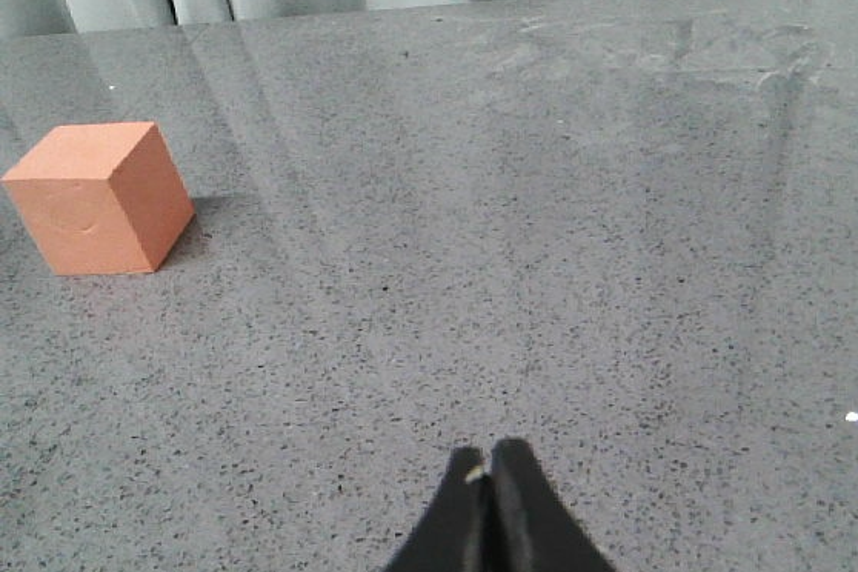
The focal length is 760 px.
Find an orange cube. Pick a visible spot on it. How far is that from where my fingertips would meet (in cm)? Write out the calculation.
Where the fingertips would meet: pixel (506, 502), depth ≈ 11.7 cm
Orange cube: pixel (97, 192), depth ≈ 38.6 cm
Ahead = object depth - fingertip depth = 38.6 - 11.7 = 26.9 cm
Right of the fingertips ≈ -20.0 cm
Down from the fingertips ≈ -8.3 cm
Total distance = sqrt(ahead^2 + right^2 + down^2) = sqrt(26.9^2 + (-20.0)^2 + (-8.3)^2) = 34.5 cm
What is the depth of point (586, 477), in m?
0.288
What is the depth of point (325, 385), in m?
0.340
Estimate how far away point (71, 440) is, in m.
0.329
